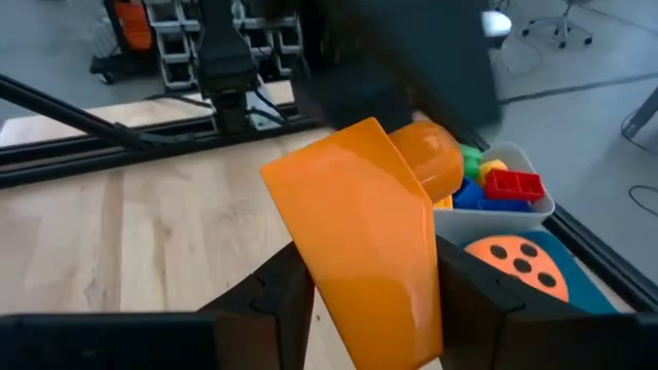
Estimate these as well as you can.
1. Checking: how far is the spot at 200,324 from my camera right now?
0.034 m.
2. How far off is the spot at 263,97 from whoever took this picture?
0.594 m.
3. How far does the spot at 628,231 lie from the point of view of this shot?
1.604 m.
4. Is it more than 0.2 m from the camera to the spot at 333,169? (yes/no)
No.
5. Depth check: which is nearer the camera, the spot at 448,75 or the spot at 144,87?
The spot at 448,75.
6. Distance between the spot at 333,169 and the spot at 306,254 please
0.024 m.
7. camera to the spot at 306,254 distance pls
0.083 m.
8. need distance the spot at 200,324 to the spot at 448,75
0.068 m.
